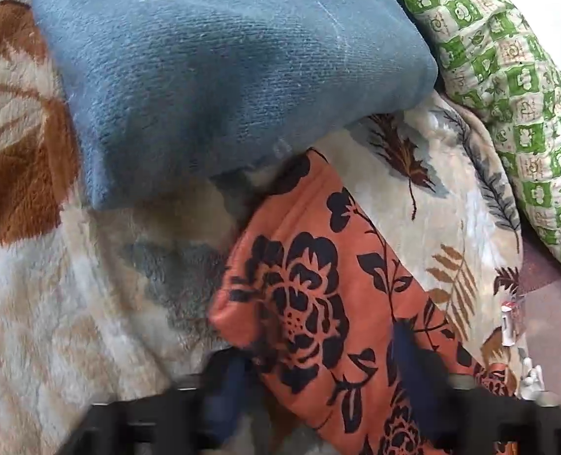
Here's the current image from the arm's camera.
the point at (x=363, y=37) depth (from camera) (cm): 14.7
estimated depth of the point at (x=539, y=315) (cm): 36.7
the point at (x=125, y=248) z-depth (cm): 9.9
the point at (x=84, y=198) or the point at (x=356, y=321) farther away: point at (x=356, y=321)
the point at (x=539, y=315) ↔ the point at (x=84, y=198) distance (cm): 61.1
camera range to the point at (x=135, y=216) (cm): 10.5
